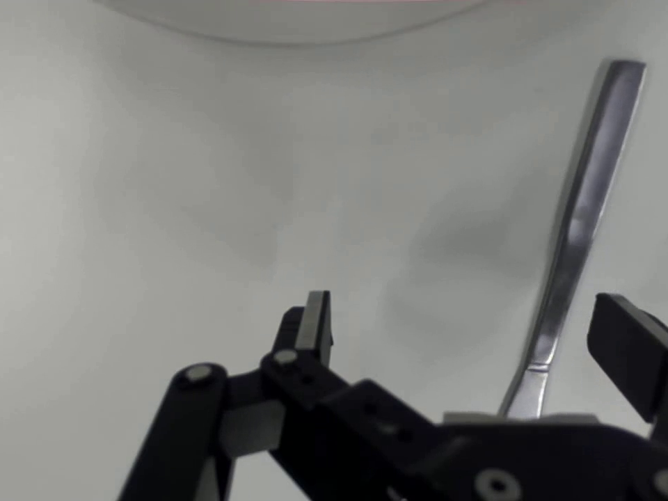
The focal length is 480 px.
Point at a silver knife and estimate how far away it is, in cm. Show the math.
Location: (584, 229)
Opposite edges: (558, 234), (590, 245)
Apparent size = √((590 - 558)² + (245 - 234)²) = 34 px
Actual size ≈ 1.2 cm
Distance from the camera = focal length × actual size / apparent size = 480 × 1.2 / 34 = 16.9 cm
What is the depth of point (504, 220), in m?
0.17
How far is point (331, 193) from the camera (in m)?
0.17
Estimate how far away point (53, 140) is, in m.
0.17
